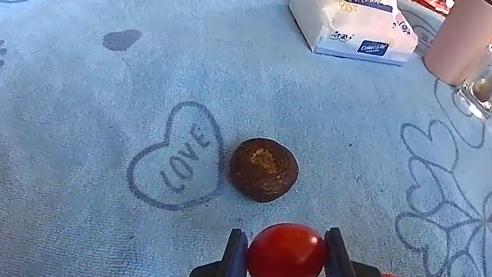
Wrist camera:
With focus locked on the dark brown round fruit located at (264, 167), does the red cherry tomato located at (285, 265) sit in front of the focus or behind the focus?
in front of the focus
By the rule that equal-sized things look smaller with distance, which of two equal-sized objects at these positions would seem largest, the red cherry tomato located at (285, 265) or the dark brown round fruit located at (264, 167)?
the red cherry tomato
